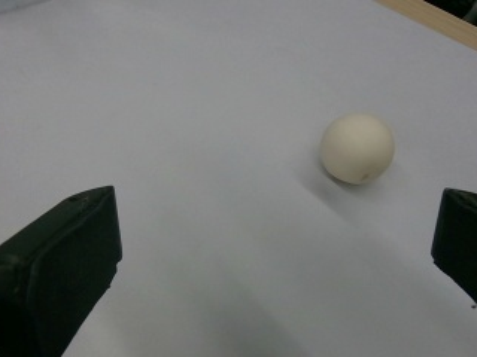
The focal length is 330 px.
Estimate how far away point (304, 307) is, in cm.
14.9
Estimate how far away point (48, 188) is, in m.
0.173
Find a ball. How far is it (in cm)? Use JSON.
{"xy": [357, 148], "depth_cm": 16.8}
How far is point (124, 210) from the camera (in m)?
0.169
